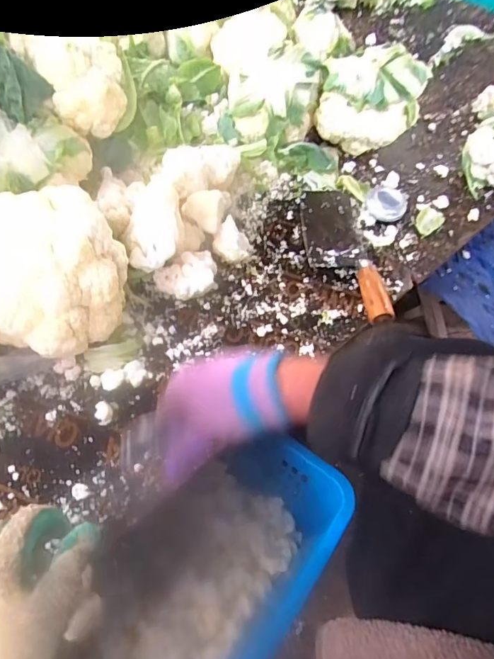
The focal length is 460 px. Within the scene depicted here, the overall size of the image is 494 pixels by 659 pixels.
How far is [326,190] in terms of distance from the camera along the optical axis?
31.16 inches

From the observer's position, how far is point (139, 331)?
57.0 centimetres

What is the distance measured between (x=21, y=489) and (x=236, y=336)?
29.7 cm

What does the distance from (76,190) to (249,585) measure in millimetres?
573

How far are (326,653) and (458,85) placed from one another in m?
1.20

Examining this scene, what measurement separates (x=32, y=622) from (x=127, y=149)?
649 mm

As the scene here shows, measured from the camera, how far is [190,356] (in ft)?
1.84

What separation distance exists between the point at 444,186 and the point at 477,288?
190mm

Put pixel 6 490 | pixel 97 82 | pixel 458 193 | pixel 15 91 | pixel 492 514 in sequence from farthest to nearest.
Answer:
pixel 458 193 > pixel 97 82 > pixel 15 91 > pixel 6 490 > pixel 492 514

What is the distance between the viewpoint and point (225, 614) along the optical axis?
1.984 ft

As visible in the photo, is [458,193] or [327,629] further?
[458,193]

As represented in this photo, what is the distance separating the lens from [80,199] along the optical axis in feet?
1.66

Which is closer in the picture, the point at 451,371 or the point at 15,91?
the point at 451,371

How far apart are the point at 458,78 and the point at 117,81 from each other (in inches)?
33.80

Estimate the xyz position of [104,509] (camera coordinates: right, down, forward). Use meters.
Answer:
(-0.145, 0.183, 0.452)

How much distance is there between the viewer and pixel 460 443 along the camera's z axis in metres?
0.30

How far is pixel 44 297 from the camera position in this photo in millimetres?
467

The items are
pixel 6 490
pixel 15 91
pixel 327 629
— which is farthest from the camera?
pixel 15 91

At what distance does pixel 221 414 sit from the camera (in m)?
0.36

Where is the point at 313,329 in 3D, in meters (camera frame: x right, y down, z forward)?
(0.087, 0.001, 0.601)

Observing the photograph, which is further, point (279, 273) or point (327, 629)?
point (279, 273)

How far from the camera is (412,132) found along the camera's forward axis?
0.94 metres

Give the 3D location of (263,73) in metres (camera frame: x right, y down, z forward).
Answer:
(0.026, -0.409, 0.750)
